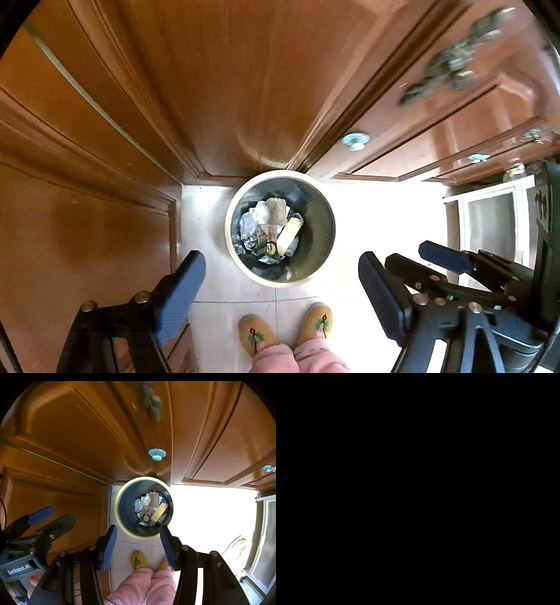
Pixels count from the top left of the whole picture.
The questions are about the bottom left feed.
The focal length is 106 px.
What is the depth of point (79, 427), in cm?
12.8
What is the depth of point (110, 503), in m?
0.67
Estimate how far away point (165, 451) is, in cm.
19.8
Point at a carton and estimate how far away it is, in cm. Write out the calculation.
Location: (159, 511)
Opposite edges: (152, 521), (165, 503)
Apparent size = √((165 - 152)² + (521 - 503)²) = 22 px
Actual size ≈ 11.5 cm
Depth = focal length × actual size / apparent size = 106 × 11.5 / 22 = 55.4 cm
